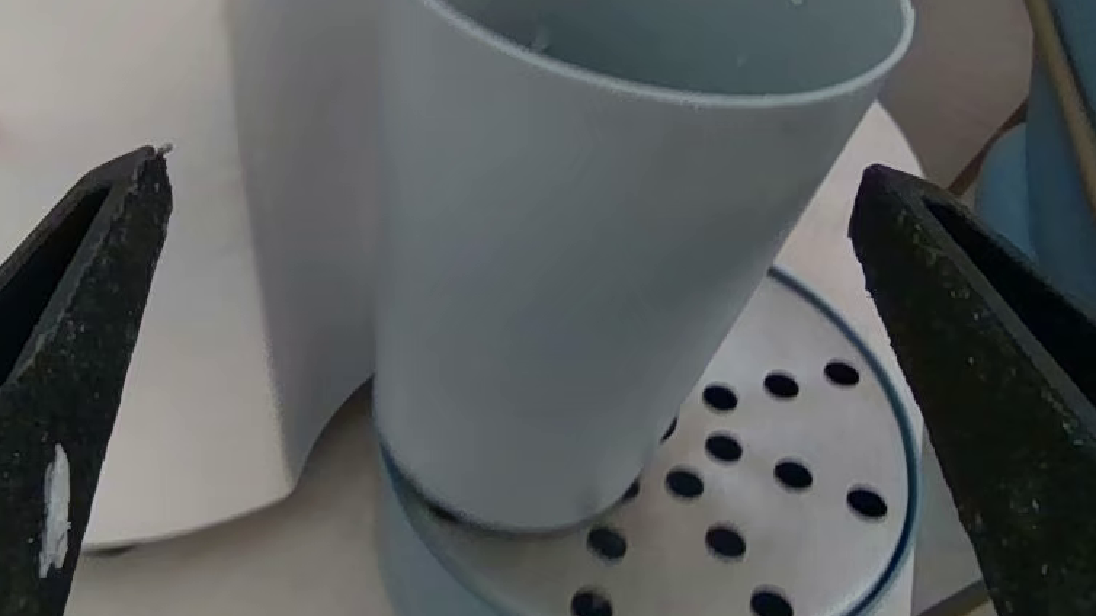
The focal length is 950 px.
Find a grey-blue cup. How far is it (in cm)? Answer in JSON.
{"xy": [647, 29], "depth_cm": 18.7}
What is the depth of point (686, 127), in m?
0.12
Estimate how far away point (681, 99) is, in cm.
12.1
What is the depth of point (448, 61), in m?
0.13
